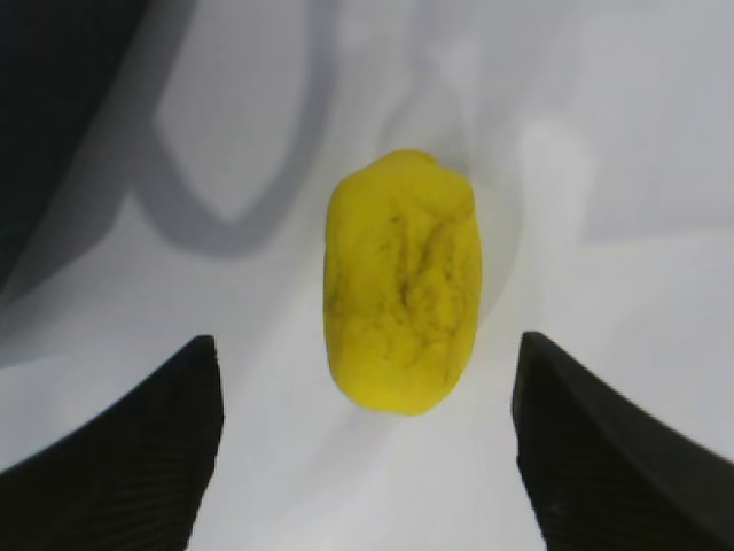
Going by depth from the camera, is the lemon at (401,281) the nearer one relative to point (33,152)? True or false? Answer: true
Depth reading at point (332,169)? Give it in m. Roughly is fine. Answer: 0.18 metres
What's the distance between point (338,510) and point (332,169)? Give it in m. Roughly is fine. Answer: 0.12 metres
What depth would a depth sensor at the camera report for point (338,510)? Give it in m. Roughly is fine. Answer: 0.19 metres
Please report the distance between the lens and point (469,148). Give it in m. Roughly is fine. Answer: 0.17 metres
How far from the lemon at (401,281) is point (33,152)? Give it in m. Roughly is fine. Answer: 0.13 metres
